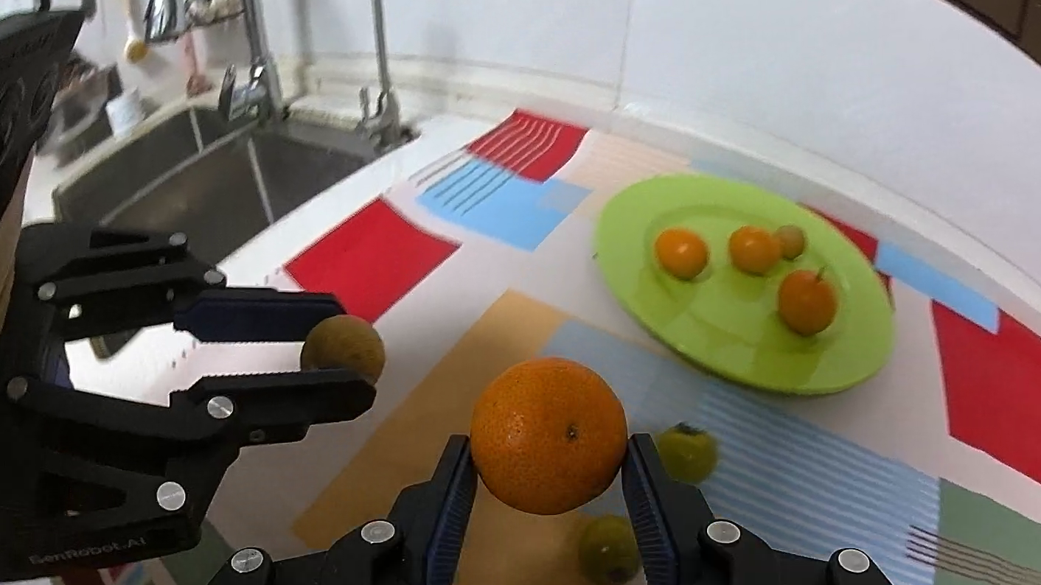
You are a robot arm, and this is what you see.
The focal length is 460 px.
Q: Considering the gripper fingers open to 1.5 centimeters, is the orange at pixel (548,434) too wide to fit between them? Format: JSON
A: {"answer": true}
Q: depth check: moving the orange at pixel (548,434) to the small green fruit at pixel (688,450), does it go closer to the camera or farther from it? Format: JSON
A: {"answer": "farther"}
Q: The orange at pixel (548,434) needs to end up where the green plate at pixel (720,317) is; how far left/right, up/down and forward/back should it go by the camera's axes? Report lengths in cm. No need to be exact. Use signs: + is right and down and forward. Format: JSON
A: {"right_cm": 10, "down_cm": -3, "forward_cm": 16}
